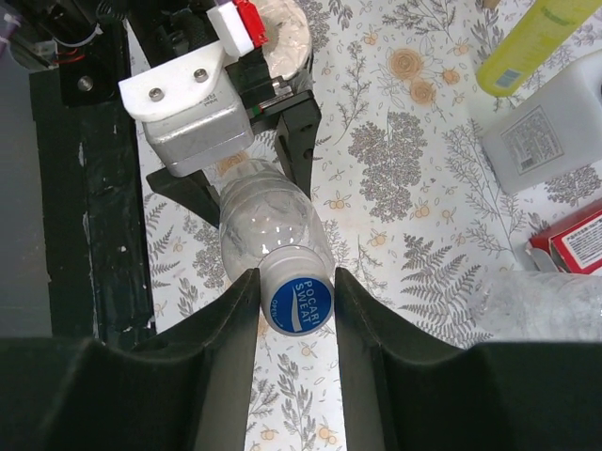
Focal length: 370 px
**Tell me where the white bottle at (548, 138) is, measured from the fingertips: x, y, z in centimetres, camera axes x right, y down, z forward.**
(21.3, -9.7, 16.4)

